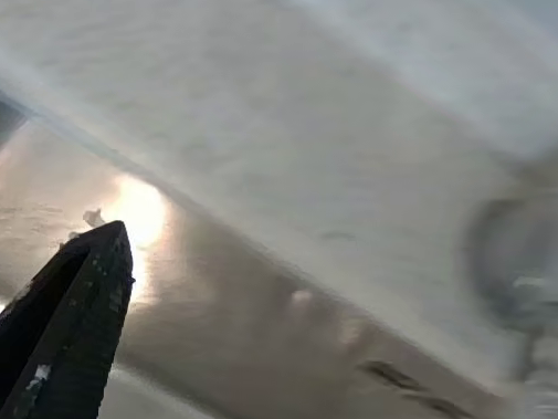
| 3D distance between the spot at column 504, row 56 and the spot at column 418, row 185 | 6.2 cm |
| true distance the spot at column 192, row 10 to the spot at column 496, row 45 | 11.6 cm |
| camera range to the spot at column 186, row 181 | 24.7 cm |
